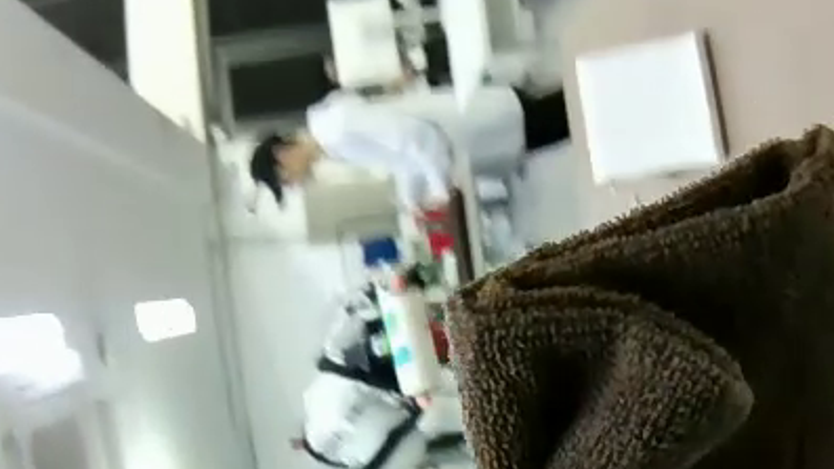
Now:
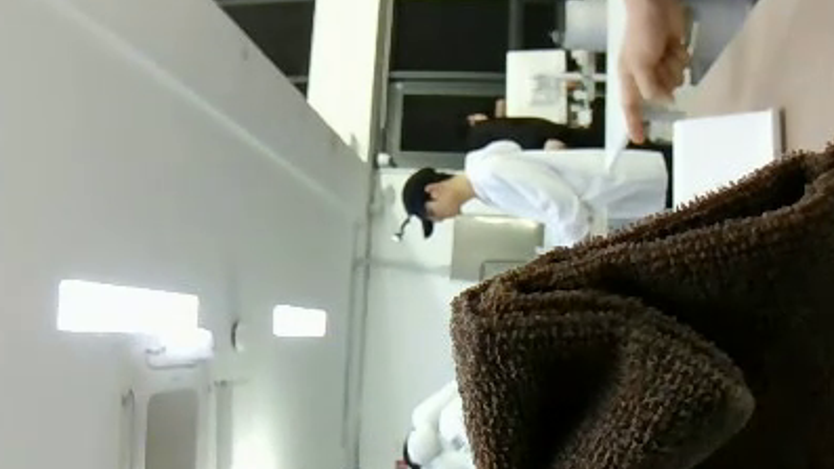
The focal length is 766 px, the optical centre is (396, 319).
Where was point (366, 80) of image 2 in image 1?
[188, 57]
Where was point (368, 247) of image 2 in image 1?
[220, 227]
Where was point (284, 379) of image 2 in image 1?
[163, 384]
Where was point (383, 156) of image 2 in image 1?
[218, 130]
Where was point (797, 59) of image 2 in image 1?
out of view
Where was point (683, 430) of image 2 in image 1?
on the gripper
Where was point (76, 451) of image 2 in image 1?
out of view
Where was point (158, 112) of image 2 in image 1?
out of view
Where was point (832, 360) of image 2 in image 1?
on the gripper
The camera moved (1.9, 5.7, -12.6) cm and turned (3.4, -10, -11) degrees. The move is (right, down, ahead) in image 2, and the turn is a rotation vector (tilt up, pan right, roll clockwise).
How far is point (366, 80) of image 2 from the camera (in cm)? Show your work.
Same point in image 1: (188, 57)
Lens distortion: too large to triangulate
Estimated depth ≈ 562.0 cm
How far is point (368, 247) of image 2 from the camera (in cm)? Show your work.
Same point in image 1: (220, 227)
Lens distortion: small
With the camera's turn undone = (220, 227) rotated by (-3.4, 10, 11) degrees = (372, 256)
Shift in y = 256 − 247 = 9 px, too small to triangulate
Estimated depth ≈ 590.6 cm
